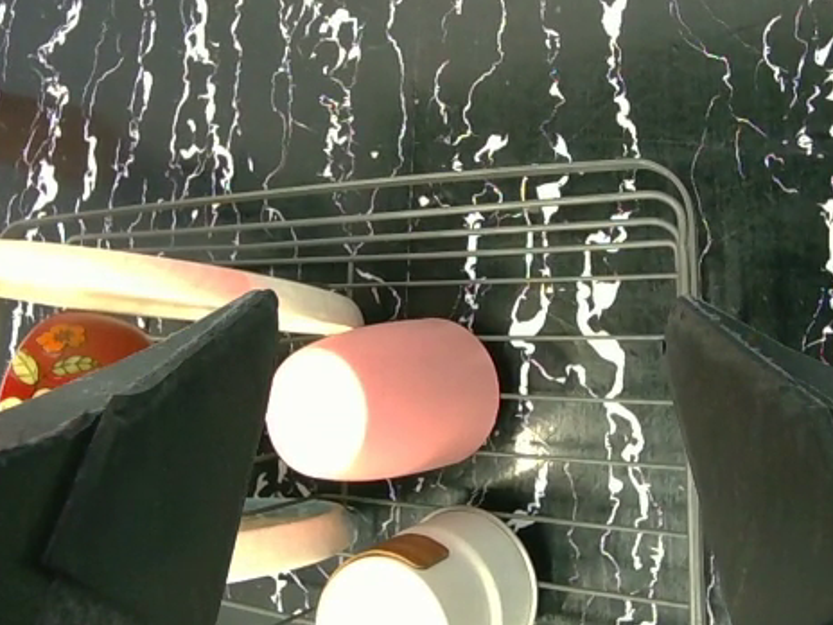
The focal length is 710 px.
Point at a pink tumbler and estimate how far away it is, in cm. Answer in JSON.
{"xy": [390, 399], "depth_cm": 28.7}
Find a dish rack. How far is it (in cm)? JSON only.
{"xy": [562, 261], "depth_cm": 38.7}
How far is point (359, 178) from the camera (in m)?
0.451
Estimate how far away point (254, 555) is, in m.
0.273
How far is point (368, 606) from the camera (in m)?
0.285
